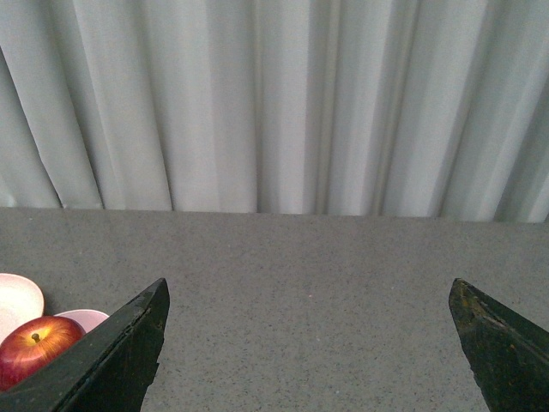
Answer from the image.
Is the apple higher or lower than the gripper's aim point in the wrist camera, and by what distance, in inches? Roughly is fine. -> down: 8 inches
To grab the apple, do I steer left or right? -> left
After going 10 inches forward, am I still short of the apple? (yes/no) -> no
